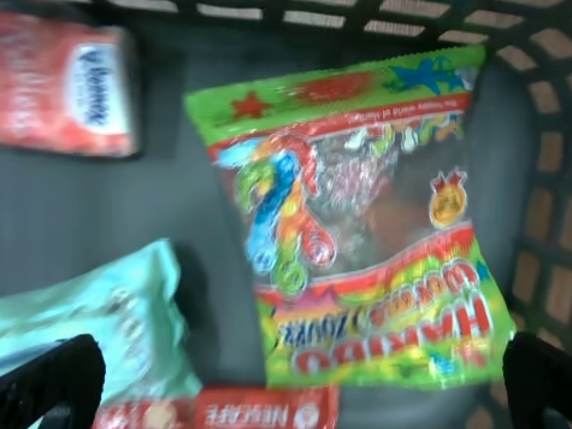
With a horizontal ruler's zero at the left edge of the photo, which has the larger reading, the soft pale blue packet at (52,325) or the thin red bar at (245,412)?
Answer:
the thin red bar
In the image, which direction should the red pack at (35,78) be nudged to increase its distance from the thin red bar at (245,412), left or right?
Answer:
left
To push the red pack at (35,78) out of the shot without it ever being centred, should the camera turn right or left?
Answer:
right
